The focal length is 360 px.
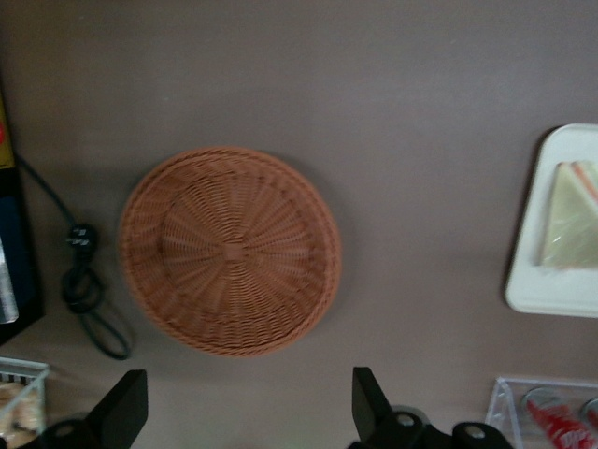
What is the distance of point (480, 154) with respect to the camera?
47.8 cm

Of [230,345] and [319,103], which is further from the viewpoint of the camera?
[230,345]

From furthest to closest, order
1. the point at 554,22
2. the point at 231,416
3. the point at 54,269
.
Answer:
1. the point at 231,416
2. the point at 54,269
3. the point at 554,22

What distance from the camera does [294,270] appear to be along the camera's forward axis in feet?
1.698

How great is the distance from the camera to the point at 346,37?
446mm

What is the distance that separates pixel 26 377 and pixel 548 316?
32.58 inches

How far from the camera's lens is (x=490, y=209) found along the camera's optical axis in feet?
1.631

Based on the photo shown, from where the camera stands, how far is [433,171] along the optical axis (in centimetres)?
48.6

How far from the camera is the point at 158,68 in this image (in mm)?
464

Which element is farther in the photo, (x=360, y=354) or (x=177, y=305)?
(x=360, y=354)

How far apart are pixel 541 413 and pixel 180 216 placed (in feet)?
2.001

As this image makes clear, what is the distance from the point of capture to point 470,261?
519 mm

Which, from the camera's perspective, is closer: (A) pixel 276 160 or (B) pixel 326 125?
(A) pixel 276 160

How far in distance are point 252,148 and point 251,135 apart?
0.056ft

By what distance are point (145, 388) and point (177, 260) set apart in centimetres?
40.1

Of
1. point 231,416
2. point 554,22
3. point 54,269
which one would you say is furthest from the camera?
point 231,416

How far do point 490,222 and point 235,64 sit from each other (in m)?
0.402

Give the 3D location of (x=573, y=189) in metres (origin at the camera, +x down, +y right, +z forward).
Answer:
(-0.053, 0.362, 0.479)

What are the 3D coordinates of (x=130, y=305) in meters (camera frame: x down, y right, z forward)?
(0.118, -0.265, 0.560)

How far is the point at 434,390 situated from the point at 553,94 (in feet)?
1.509

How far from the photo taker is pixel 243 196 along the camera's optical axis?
0.490 metres

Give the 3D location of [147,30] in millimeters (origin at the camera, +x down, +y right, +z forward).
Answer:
(-250, -194, 453)

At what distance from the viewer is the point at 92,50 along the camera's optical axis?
18.20 inches
